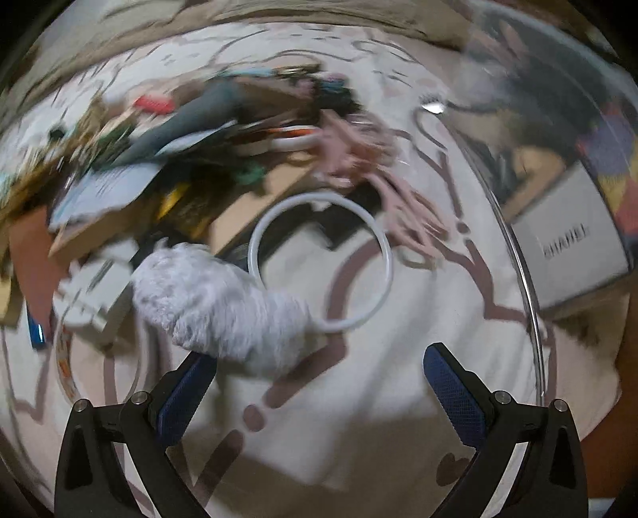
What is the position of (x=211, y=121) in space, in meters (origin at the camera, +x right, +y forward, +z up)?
(-0.070, 0.124, 0.098)

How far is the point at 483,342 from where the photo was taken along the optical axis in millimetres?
134

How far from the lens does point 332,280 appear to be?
14.0 cm

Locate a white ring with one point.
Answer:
[323, 262]

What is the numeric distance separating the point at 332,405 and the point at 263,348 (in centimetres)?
4.7

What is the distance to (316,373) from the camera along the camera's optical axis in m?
0.12

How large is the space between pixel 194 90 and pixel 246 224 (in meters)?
0.17

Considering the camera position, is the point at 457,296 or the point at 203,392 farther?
the point at 457,296

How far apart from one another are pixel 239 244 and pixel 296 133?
0.09 m

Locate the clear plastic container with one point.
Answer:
(558,191)

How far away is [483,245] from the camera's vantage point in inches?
6.68

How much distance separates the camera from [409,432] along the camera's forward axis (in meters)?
0.11

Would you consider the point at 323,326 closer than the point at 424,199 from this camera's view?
Yes

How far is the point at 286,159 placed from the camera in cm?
14.8

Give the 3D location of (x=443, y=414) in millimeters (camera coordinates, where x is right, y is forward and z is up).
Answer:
(70, 113, -80)

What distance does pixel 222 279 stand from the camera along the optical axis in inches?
3.83

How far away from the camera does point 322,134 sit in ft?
0.53

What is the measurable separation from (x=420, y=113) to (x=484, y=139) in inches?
3.47

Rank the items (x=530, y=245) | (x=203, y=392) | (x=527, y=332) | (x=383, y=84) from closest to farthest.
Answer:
(x=203, y=392)
(x=527, y=332)
(x=530, y=245)
(x=383, y=84)

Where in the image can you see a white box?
[574, 243]
